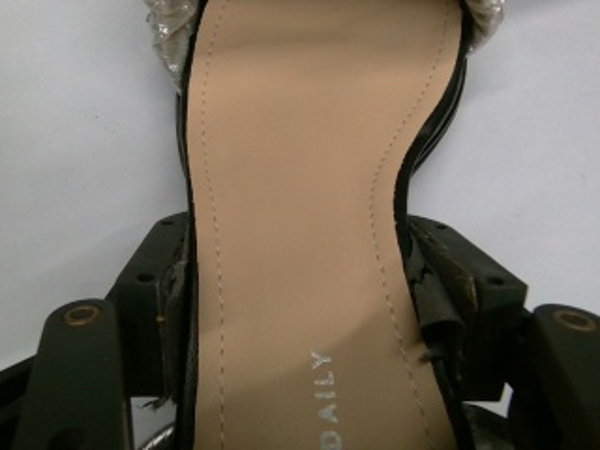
What's the camera's distance to pixel column 595, row 30?
[A] 5.5 centimeters [B] 9.2 centimeters [C] 15.4 centimeters [D] 25.6 centimeters
C
Which lies at the greater depth: pixel column 591, row 119 or pixel column 385, row 349?
[A] pixel column 591, row 119 [B] pixel column 385, row 349
A
How far from the camera would you say pixel column 287, row 194 is?
[A] 3.7 centimeters [B] 5.7 centimeters [C] 8.7 centimeters
C
